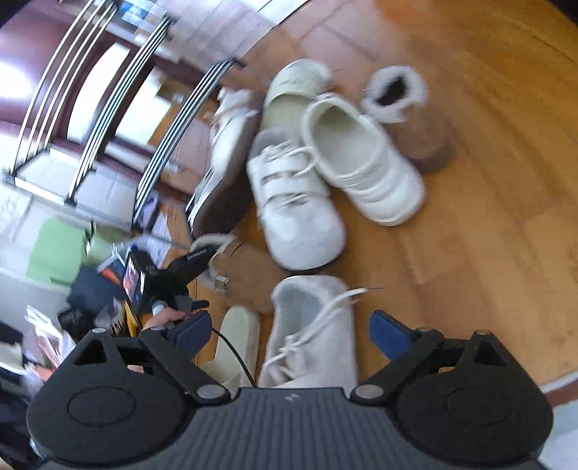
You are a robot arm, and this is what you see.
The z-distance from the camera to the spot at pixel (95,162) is 60.9cm.
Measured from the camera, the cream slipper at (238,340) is 41.8cm away.
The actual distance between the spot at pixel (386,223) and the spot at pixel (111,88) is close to 78.0cm.
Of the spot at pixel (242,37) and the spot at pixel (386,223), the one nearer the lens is the spot at pixel (386,223).
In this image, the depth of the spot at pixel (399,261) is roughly 29.2cm.
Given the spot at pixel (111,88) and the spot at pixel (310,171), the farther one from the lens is the spot at pixel (111,88).
